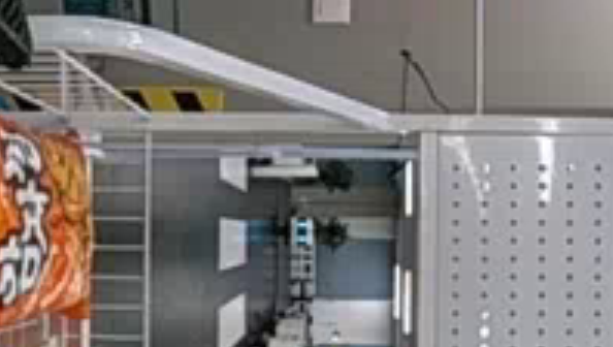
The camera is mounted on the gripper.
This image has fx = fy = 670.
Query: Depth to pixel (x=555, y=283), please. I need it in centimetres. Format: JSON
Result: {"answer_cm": 58.5}
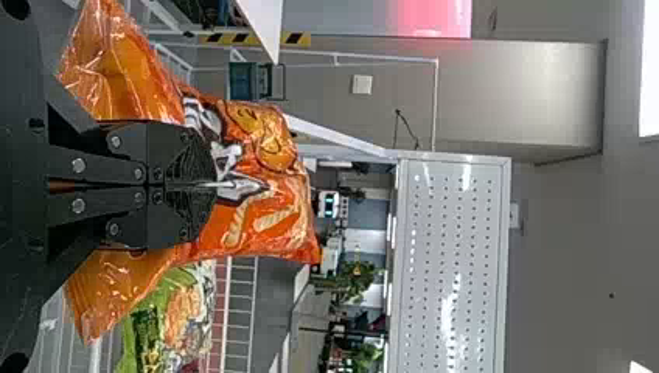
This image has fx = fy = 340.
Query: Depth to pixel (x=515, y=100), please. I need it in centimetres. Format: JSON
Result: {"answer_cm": 212.3}
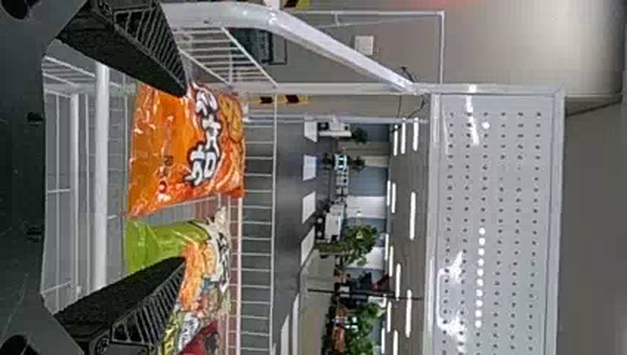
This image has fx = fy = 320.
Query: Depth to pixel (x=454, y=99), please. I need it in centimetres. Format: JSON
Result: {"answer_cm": 48.5}
